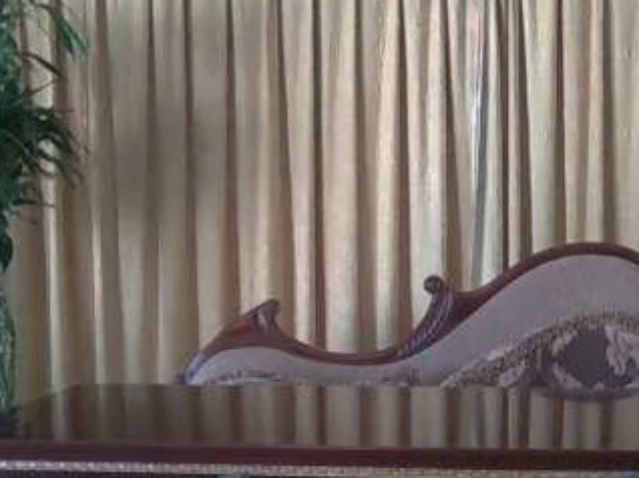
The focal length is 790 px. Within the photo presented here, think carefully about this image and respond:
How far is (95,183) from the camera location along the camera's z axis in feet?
11.19

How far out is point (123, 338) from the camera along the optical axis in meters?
3.40

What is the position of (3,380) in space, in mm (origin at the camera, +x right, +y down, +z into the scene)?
(-1076, 490, 2772)

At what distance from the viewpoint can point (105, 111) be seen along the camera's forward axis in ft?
11.18

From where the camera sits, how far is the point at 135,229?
3.39 meters

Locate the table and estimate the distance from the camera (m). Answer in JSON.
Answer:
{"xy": [368, 426], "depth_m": 1.149}

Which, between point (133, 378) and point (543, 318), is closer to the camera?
point (543, 318)

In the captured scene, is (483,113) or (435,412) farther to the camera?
(483,113)

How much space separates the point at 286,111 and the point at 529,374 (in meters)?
1.56

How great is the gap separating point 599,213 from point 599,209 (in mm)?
16

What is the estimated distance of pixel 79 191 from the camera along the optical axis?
3.42 m

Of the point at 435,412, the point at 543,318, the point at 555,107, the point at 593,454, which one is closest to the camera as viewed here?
the point at 593,454

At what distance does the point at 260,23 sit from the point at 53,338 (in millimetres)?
1572

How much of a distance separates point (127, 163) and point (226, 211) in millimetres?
457

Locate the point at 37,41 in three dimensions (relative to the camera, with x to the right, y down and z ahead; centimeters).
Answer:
(-115.4, -81.0, 345.0)

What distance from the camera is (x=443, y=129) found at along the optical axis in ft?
10.35

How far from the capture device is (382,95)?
10.507 feet

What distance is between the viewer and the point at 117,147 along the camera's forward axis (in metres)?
3.40
